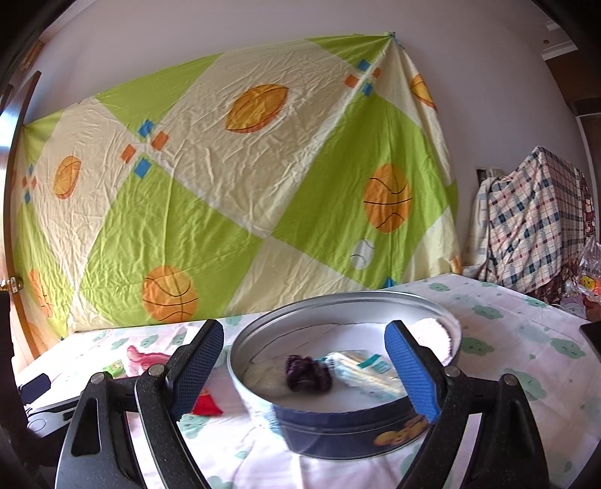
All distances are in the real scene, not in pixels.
I'm wondering how far pixel (448,275) is from pixel (257,172).
0.546 meters.

the depth at pixel (257,172)?
0.448 meters.

Estimate the distance between the camera and pixel (443,116).
0.508 meters.

